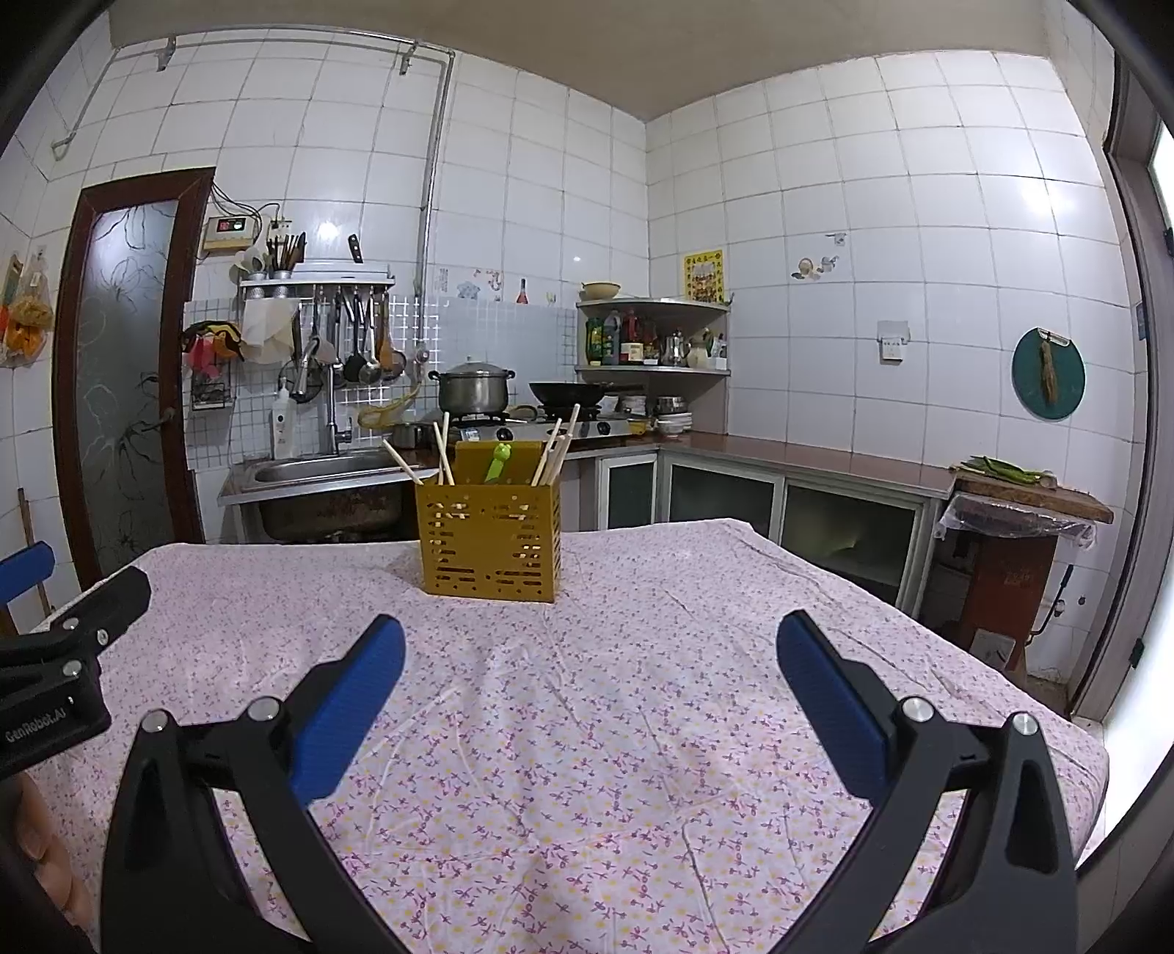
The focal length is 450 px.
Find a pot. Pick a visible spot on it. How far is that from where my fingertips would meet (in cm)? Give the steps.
Where the fingertips would meet: at (591, 607), depth ~ 12.9 cm
Pot: at (475, 389), depth ~ 142.3 cm
Ahead = object depth - fingertip depth = 142.3 - 12.9 = 129.4 cm
Right of the fingertips ~ -36.8 cm
Down from the fingertips ~ -34.0 cm
Straight-line distance = sqrt(ahead**2 + right**2 + down**2) = sqrt(129.4**2 + (-36.8)**2 + (-34.0)**2) = 138.8 cm
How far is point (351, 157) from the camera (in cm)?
125.5
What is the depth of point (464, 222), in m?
1.645
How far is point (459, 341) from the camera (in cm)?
175.1
